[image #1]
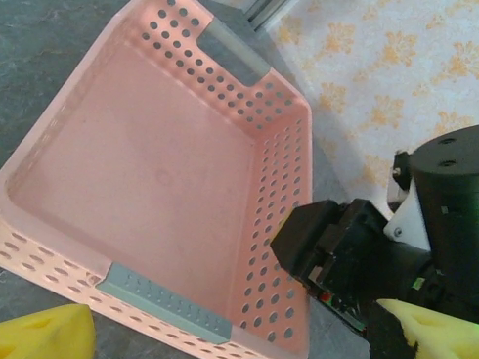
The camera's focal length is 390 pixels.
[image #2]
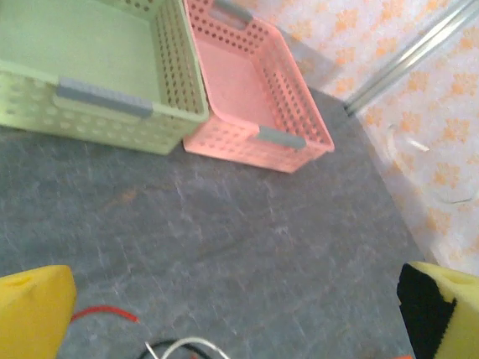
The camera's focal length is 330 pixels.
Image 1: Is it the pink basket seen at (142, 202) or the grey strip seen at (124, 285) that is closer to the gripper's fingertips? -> the grey strip
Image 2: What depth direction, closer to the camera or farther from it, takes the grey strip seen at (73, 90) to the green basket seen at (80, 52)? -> farther
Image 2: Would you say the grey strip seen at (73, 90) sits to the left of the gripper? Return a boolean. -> true
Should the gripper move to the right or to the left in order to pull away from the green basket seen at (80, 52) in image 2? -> right
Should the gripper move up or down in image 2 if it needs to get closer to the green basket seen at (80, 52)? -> up
